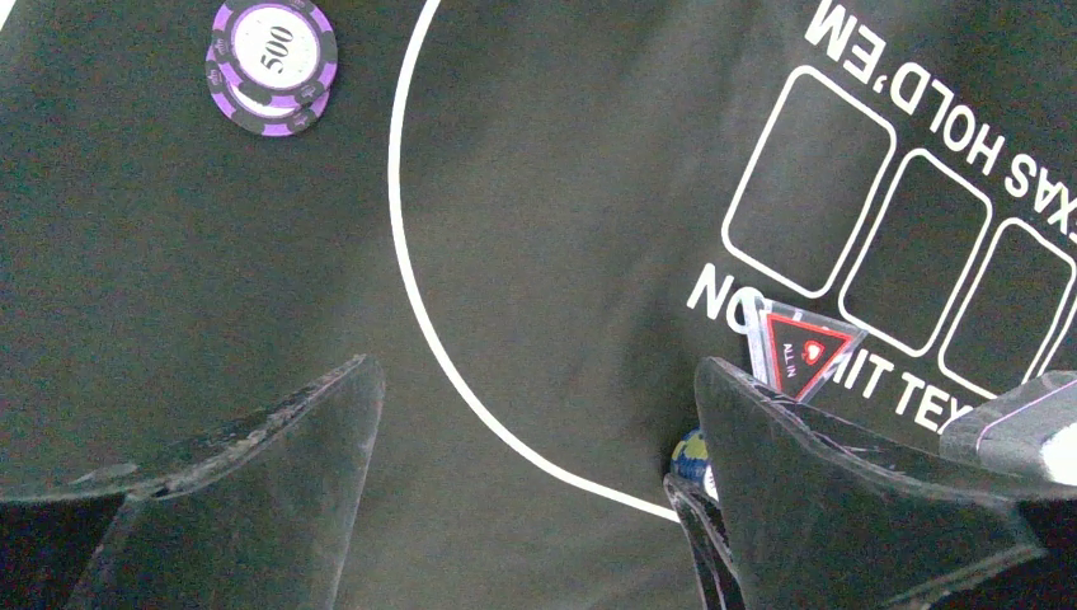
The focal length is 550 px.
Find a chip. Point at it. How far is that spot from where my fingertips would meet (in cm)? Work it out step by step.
Where the fingertips would meet: pixel (533, 371), depth ≈ 14.9 cm
Chip: pixel (274, 38), depth ≈ 18.6 cm
Forward = object depth − fingertip depth = 18.6 − 14.9 = 3.7 cm
Right of the fingertips ≈ -9.0 cm
Down from the fingertips ≈ -11.0 cm
Distance = √(forward² + right² + down²) = √(3.7² + (-9.0)² + (-11.0)²) = 14.7 cm
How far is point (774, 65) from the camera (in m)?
0.245
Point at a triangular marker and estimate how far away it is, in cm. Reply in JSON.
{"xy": [802, 342], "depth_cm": 25.9}
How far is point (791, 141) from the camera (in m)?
0.253
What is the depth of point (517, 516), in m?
0.242
